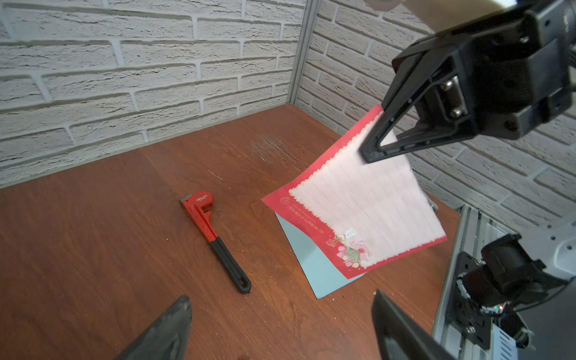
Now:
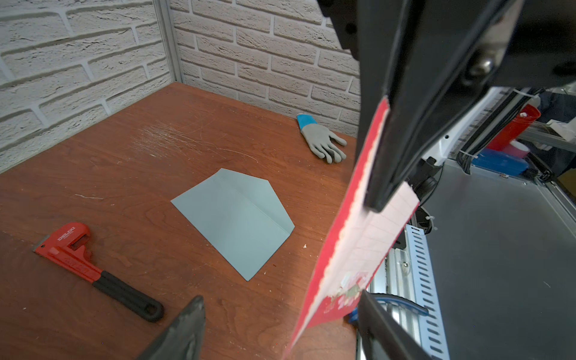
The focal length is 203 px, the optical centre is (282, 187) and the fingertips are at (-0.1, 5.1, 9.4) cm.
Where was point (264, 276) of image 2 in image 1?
[332, 302]
